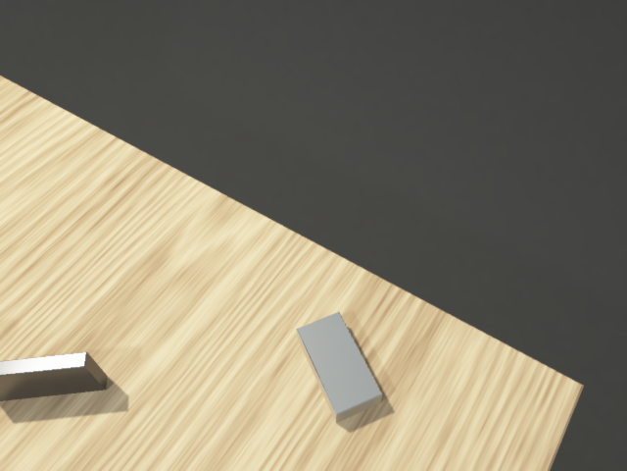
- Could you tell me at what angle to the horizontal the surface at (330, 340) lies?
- approximately 0°
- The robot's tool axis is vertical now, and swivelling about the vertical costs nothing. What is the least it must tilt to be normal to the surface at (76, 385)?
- approximately 90°
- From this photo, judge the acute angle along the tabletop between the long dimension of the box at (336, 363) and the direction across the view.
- approximately 66°
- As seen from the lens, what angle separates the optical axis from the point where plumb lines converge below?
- approximately 35°
